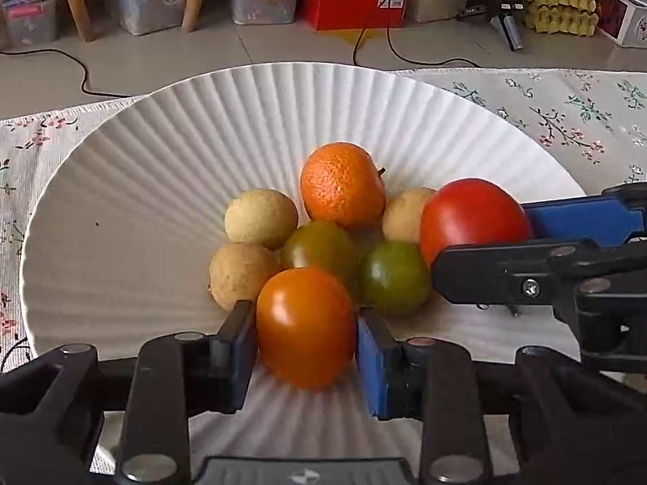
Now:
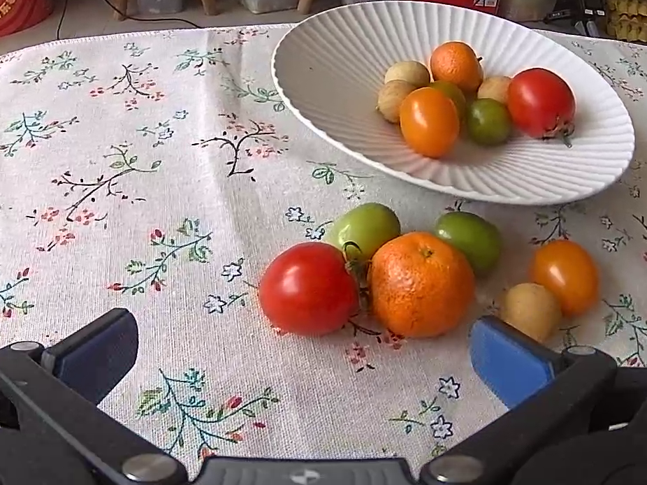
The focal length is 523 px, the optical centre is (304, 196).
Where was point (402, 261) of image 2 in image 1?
out of view
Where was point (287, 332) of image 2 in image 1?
out of view
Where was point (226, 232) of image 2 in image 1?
out of view
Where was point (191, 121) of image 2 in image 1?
out of view
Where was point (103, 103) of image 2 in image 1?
out of view
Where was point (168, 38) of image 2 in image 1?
out of view
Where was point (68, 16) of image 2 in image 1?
out of view
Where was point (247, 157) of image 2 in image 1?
hidden
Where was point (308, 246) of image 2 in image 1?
out of view
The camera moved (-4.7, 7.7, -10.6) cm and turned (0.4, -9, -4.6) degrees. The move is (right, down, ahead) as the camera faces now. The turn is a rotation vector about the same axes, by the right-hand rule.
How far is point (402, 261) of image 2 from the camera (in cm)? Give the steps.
Match in image 1: out of view, so can't triangulate
Depth ≈ 18.6 cm
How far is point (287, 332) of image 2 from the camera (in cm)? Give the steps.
Match in image 1: out of view, so can't triangulate
Depth ≈ 19.1 cm
